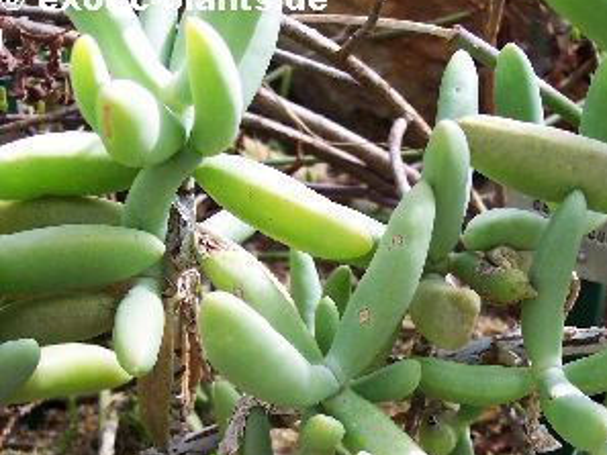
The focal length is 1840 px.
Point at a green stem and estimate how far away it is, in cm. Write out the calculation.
Position in the image: (158, 192)
Edge pixels: (133, 227), (189, 149)
Span in pixels = √((189 − 133)² + (227 − 149)²) = 96 px
Real span ≈ 3.7 cm
Depth = focal length × real span ÷ span in pixels = 1840 × 3.7 ÷ 96 = 70.9 cm
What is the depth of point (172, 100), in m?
0.694
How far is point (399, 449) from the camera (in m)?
0.700
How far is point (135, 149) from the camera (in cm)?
67.0
